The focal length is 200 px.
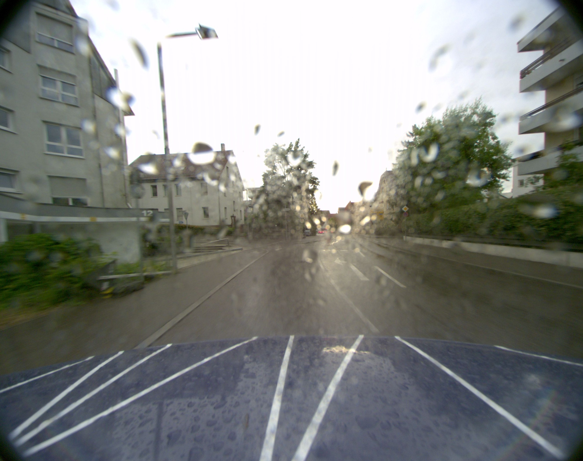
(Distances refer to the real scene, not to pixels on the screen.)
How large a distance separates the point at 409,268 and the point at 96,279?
1037cm

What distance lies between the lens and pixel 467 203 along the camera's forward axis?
534 inches

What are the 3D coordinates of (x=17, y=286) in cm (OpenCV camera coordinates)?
(-596, 116, 444)

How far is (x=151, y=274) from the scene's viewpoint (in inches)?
253

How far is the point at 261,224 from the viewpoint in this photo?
26.6 meters

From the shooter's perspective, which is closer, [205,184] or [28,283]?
[28,283]

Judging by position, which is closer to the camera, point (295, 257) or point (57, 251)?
point (57, 251)

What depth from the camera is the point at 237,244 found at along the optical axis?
20.1m

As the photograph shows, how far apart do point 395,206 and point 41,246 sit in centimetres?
3819

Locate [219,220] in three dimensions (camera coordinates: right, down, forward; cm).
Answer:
(-986, -165, 2760)

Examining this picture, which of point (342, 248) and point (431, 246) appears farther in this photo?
point (342, 248)

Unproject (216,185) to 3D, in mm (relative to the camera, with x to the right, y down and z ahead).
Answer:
(-10217, -6310, 27316)

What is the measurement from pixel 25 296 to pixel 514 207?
1529 cm

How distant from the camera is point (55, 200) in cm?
1058

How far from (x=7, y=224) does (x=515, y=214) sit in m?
17.0

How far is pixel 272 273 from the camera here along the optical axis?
7.96m

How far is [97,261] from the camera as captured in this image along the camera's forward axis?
17.2ft

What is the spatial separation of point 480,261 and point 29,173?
843 inches

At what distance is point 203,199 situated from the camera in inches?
1082

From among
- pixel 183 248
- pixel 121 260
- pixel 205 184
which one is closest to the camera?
pixel 121 260

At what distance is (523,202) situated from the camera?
7.89 meters

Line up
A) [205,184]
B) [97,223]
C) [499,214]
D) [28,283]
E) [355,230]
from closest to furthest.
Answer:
[28,283] < [499,214] < [97,223] < [205,184] < [355,230]

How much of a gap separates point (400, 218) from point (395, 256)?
2174 cm
